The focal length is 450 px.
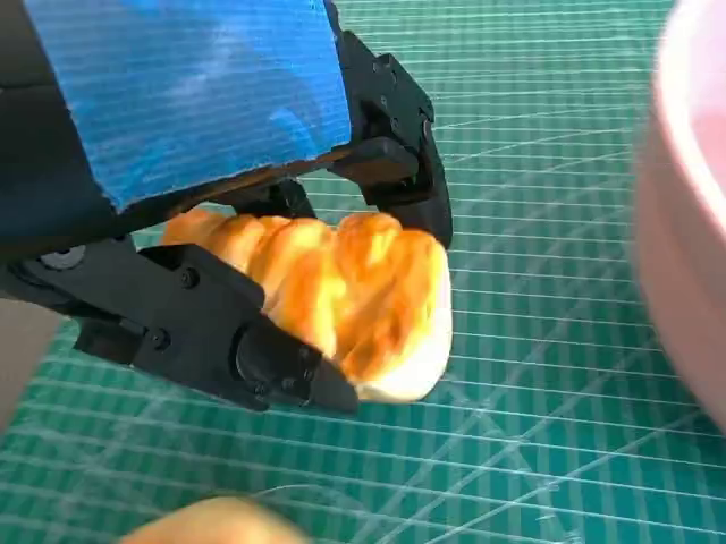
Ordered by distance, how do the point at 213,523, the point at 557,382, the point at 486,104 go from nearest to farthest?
1. the point at 213,523
2. the point at 557,382
3. the point at 486,104

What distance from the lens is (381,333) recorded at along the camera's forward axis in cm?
12.6

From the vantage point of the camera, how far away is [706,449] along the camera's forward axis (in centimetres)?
14.7

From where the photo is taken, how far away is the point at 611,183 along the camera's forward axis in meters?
0.210

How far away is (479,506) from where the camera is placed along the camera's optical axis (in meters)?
0.144

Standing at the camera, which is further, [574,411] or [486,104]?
[486,104]

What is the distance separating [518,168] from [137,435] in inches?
8.08

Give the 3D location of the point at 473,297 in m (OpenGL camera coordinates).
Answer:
(0.047, -0.009, -0.185)

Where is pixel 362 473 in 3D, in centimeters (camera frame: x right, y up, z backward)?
(0.0, -6.8, -15.3)

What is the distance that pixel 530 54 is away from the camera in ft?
0.875

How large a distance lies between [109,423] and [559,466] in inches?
6.49

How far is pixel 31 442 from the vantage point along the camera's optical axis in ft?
0.550

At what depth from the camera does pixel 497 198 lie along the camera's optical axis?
0.693ft

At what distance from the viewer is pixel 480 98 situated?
24.9cm

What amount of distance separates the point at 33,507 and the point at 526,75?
0.307 metres

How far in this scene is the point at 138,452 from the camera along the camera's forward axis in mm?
163

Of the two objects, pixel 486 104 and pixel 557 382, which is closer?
pixel 557 382

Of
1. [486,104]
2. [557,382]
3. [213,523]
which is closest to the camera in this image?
[213,523]

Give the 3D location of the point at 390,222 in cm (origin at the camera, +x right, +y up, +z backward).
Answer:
(0.9, 1.6, -13.6)

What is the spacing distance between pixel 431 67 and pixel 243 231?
0.646 ft

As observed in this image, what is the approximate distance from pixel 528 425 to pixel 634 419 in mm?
37

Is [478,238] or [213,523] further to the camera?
[478,238]

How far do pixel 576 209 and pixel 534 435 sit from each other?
0.351 ft
